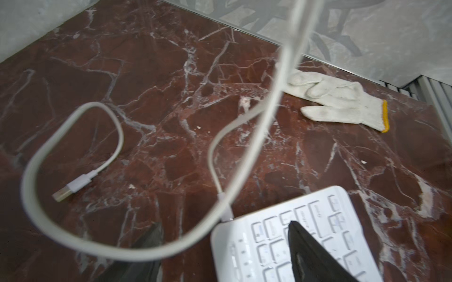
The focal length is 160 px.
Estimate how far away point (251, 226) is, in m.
0.138
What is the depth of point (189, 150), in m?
0.202
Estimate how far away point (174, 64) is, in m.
0.265
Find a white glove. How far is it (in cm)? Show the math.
Position in the image: (352, 107)
Endpoints: (284, 89), (387, 113)
Span in the image = √((387 - 284)² + (113 - 89)²) = 106 px
Actual span ≈ 19.2 cm
Distance = focal length × actual span / span in the image = 160 × 19.2 / 106 = 29.0 cm
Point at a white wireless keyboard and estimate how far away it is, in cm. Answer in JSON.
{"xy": [248, 241], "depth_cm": 13.3}
